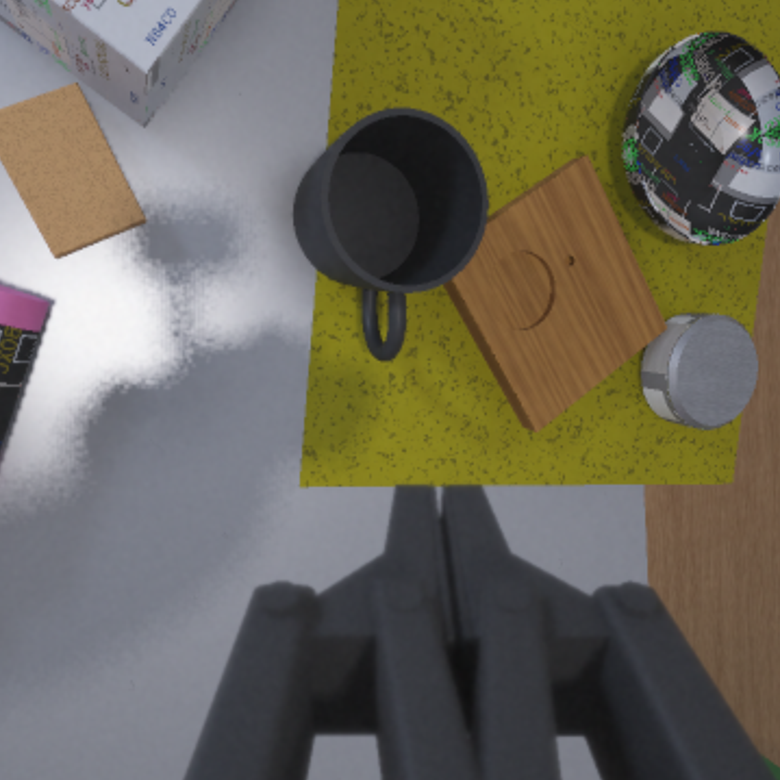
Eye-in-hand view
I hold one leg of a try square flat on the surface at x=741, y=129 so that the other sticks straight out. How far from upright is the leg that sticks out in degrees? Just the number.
34

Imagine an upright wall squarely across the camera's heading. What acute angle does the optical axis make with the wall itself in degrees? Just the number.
23

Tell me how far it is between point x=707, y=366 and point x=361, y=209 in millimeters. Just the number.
273

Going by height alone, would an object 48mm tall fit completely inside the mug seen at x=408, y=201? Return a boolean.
true

